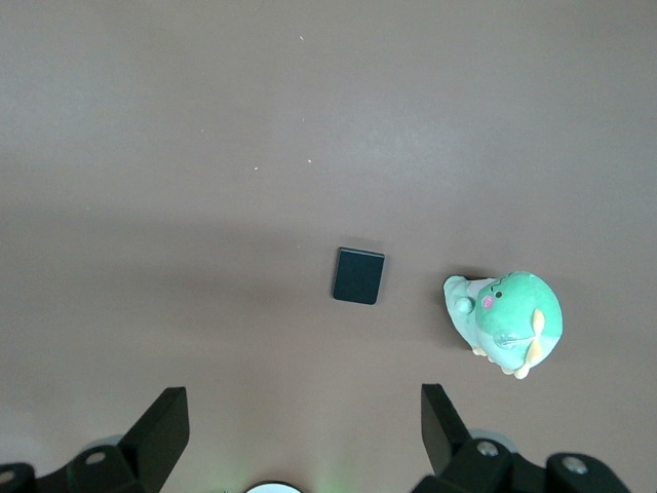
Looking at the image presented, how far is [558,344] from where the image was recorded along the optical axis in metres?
0.658

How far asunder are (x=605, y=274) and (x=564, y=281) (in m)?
0.067

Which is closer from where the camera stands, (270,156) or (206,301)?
(270,156)

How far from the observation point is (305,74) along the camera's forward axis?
58.6cm

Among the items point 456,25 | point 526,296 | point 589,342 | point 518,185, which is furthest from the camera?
point 589,342

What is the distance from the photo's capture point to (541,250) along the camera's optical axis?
2.067ft

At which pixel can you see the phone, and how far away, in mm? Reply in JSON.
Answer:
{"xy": [359, 275], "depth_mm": 632}

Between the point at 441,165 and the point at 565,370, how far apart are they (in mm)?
407

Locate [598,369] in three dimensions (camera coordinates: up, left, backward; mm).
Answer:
(-205, -453, -665)

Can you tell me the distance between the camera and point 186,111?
1.954ft

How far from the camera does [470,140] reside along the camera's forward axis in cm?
60.1

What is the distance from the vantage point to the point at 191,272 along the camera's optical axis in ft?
2.098

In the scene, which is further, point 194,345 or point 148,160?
point 194,345

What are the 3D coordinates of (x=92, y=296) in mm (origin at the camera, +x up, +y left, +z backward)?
(-79, 390, -646)

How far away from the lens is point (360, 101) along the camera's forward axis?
1.943 feet

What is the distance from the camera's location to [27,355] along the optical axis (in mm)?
665

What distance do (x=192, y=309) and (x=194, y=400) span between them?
162mm

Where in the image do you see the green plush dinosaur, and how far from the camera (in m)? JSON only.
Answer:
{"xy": [505, 320], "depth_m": 0.481}

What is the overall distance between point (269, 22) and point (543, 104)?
1.391 ft
